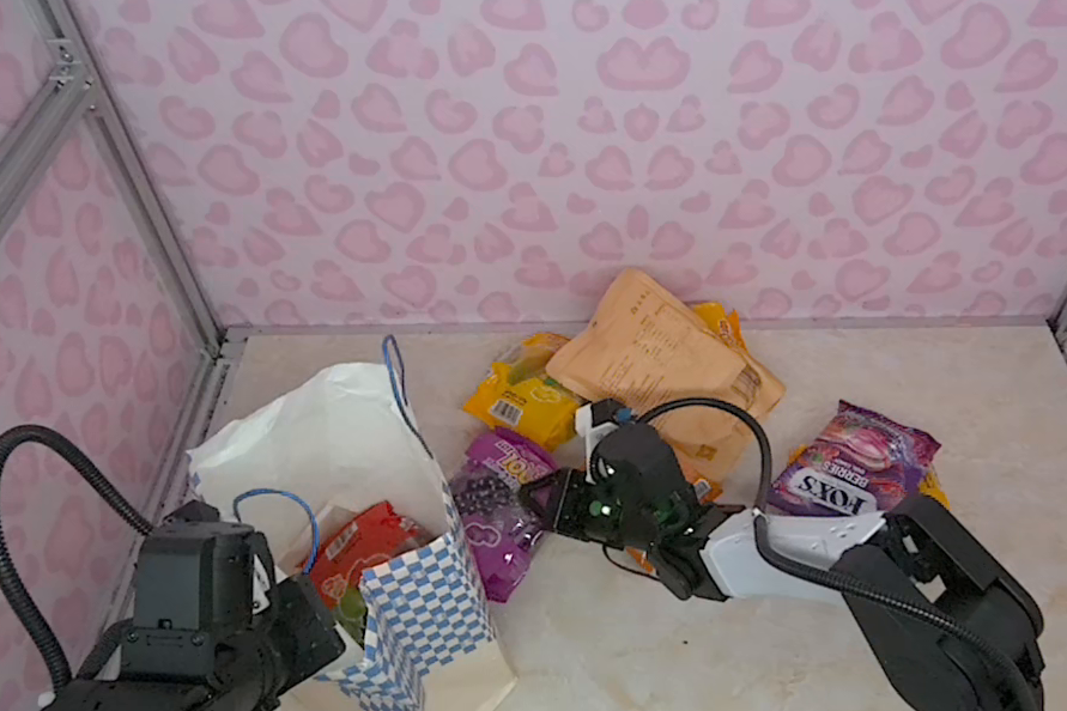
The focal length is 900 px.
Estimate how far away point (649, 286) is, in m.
1.104
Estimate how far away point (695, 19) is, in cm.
94.5
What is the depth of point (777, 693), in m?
0.907
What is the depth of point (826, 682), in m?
0.920
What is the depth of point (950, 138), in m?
1.055
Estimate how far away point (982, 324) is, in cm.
124.7
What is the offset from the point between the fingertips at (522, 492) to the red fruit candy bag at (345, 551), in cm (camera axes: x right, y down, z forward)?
-18.0, 5.6, -5.0
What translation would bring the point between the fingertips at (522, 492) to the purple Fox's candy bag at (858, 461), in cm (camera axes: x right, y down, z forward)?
36.8, -3.4, 0.8
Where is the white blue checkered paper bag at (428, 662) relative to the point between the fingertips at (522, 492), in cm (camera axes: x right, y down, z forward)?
-7.3, 13.8, -16.6
